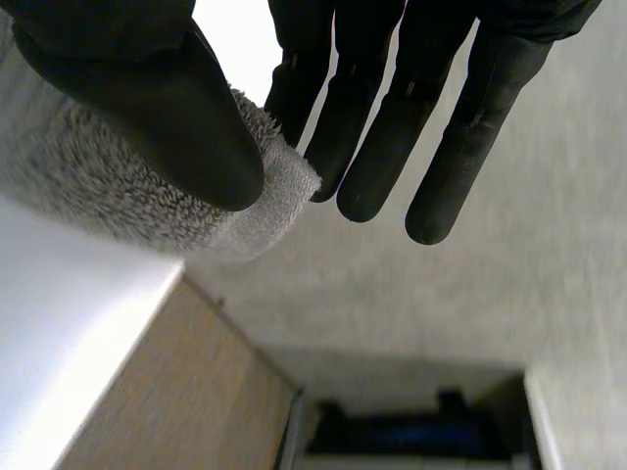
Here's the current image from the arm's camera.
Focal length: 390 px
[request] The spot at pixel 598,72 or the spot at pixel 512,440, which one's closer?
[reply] The spot at pixel 598,72
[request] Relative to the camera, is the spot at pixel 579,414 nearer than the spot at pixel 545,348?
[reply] Nope
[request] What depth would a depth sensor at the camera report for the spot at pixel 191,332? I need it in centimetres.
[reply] 102.0 cm
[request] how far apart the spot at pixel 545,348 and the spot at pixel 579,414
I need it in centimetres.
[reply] 34.8 cm
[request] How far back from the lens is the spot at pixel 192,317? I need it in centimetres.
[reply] 103.0 cm
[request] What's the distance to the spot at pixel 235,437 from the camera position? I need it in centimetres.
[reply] 111.1 cm
